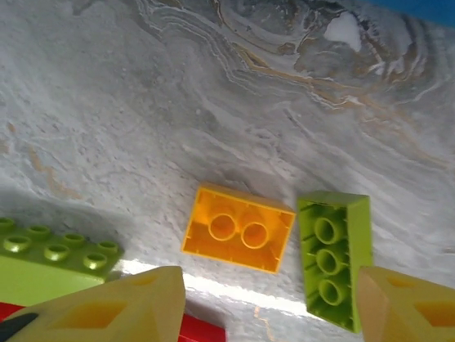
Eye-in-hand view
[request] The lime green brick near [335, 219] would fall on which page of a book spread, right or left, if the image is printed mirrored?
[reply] left
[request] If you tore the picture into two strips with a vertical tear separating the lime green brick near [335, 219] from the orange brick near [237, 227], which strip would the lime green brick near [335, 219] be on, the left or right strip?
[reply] right
